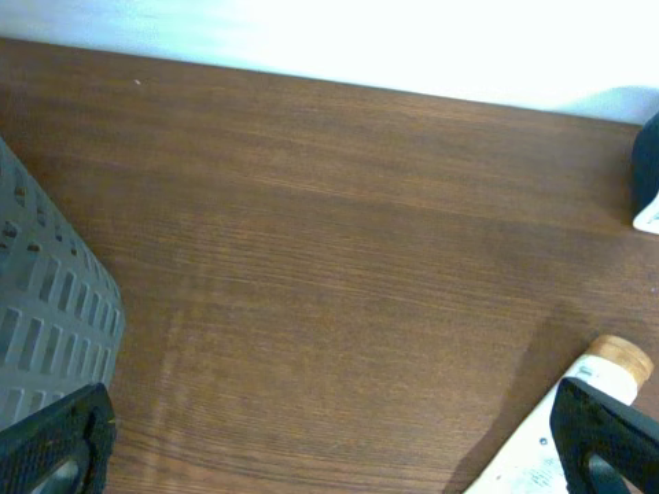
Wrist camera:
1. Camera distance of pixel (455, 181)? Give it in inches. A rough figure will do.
The depth is 19 inches.
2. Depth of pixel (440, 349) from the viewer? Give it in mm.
Somewhere near 410 millimetres.
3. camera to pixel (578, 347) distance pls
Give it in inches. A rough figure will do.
It's about 16 inches away.
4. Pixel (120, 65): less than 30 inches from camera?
yes
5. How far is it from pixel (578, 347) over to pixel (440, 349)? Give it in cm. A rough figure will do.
~13 centimetres
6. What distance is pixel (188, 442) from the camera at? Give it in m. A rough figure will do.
Approximately 0.38 metres.
